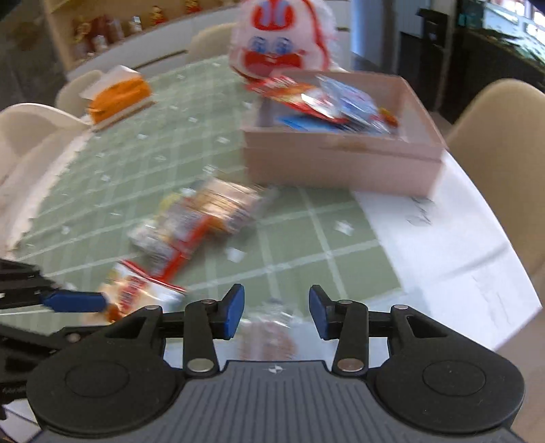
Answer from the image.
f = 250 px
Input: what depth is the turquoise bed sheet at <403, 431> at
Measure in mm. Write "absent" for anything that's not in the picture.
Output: absent
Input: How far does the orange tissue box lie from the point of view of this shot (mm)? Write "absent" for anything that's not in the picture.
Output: Roughly 440 mm.
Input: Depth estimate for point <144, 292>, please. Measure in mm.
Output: I'd say 184 mm.
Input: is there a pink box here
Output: yes
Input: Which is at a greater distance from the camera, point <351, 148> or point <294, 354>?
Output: Looks like point <351, 148>.
